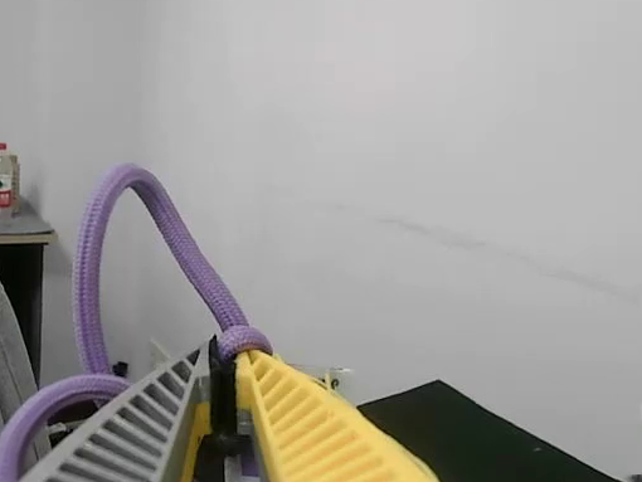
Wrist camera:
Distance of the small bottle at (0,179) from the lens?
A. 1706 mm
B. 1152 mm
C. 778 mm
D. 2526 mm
A
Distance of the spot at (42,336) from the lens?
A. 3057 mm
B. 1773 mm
B
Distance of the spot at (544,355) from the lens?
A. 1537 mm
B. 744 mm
B
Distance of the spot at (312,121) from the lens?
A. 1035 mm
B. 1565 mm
A
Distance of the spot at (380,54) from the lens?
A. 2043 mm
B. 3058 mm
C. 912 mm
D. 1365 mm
C
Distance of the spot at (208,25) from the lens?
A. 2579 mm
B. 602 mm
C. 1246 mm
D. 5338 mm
C
